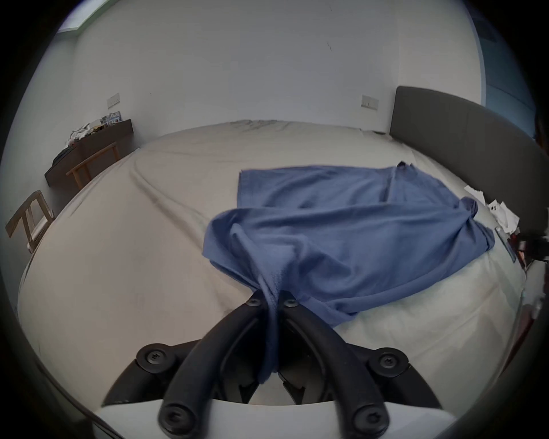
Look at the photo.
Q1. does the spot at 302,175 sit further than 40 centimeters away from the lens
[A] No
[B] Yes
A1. [A] No

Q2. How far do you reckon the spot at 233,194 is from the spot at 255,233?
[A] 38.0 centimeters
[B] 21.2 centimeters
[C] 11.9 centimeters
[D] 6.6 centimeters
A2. [C] 11.9 centimeters

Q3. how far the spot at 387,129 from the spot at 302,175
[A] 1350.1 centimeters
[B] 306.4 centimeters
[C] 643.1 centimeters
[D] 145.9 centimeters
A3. [D] 145.9 centimeters

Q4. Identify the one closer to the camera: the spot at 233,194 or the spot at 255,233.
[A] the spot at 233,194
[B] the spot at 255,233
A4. [B] the spot at 255,233

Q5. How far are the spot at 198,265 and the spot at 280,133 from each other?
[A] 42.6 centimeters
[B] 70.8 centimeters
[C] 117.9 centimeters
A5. [B] 70.8 centimeters

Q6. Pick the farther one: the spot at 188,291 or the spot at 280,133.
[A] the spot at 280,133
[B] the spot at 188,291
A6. [A] the spot at 280,133

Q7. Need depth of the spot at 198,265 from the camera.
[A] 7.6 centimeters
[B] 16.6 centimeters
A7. [B] 16.6 centimeters

